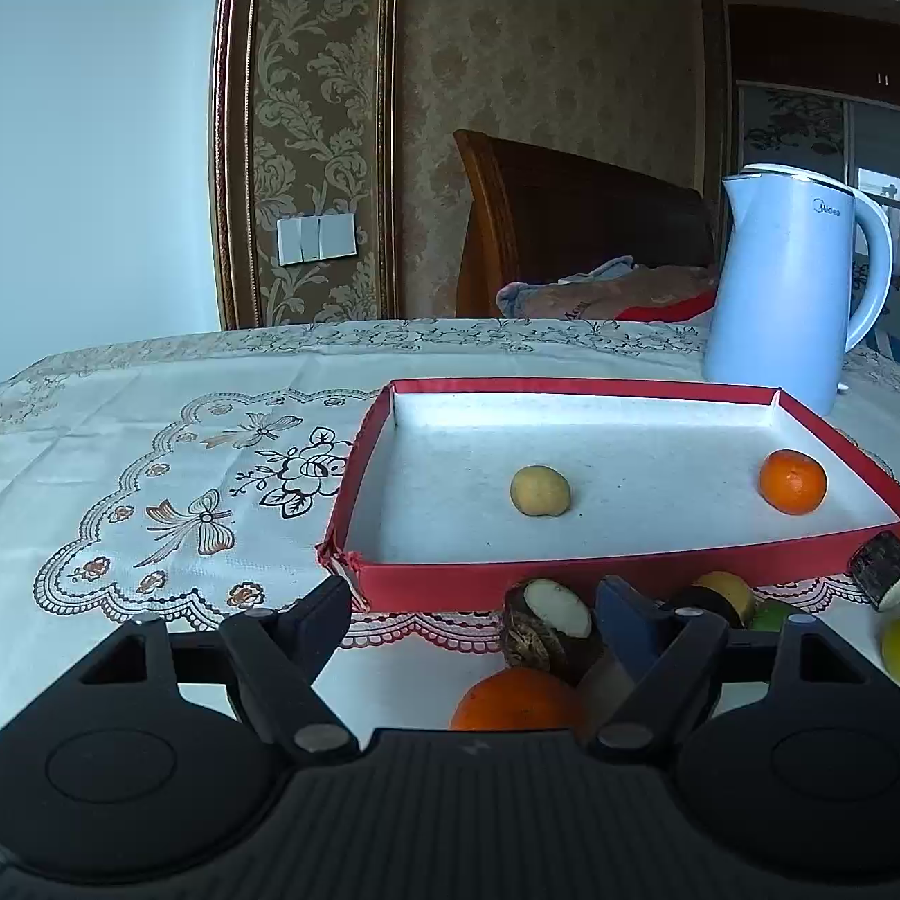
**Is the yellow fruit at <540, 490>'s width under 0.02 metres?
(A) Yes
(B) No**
(B) No

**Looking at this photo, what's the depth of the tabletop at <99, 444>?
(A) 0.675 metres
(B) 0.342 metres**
(B) 0.342 metres

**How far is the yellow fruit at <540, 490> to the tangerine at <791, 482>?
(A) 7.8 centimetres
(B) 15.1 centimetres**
(B) 15.1 centimetres

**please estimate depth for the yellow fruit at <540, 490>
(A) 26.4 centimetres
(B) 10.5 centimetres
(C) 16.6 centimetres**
(A) 26.4 centimetres

